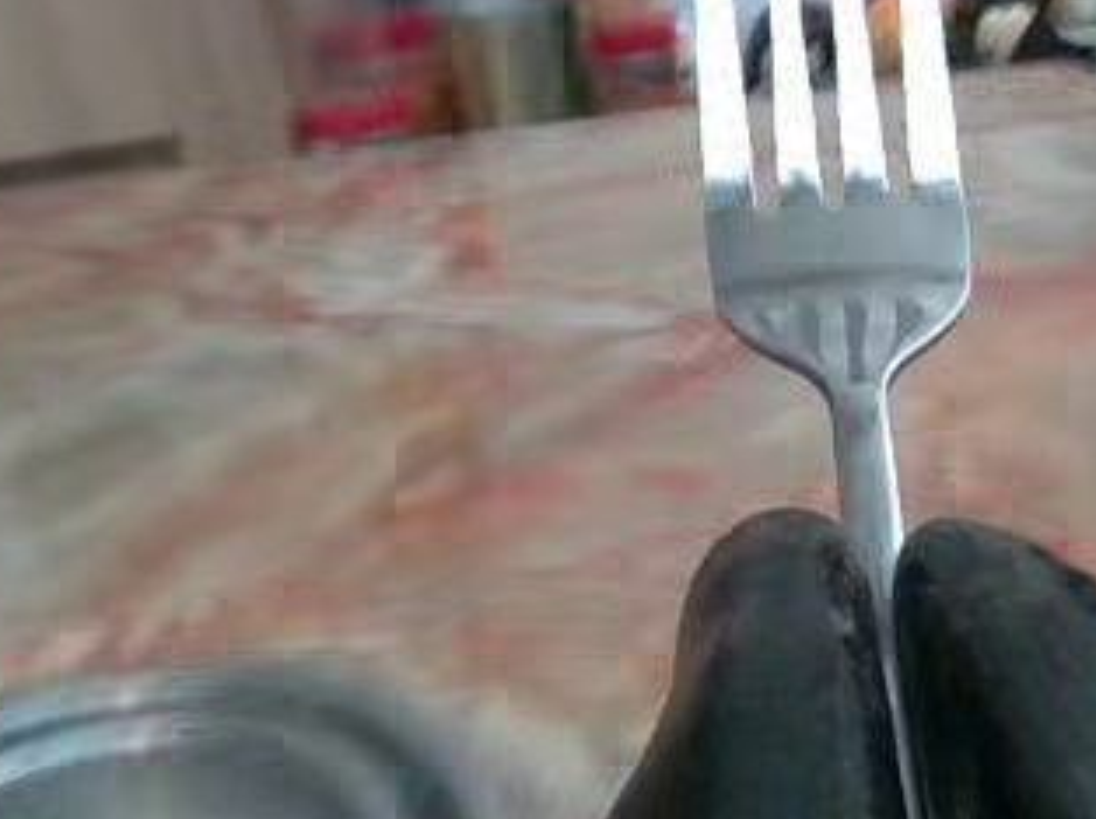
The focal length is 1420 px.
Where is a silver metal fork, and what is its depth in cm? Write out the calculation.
Location: (845, 285)
Edge pixels: (707, 247), (965, 215)
Apparent size = √((965 − 707)² + (247 − 215)²) = 260 px
Real size ≈ 2.3 cm
Distance from the camera = focal length × real size / apparent size = 1420 × 2.3 / 260 = 12.6 cm
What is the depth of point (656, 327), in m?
0.484
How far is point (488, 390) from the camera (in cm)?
45.3
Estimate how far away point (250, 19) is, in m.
0.896
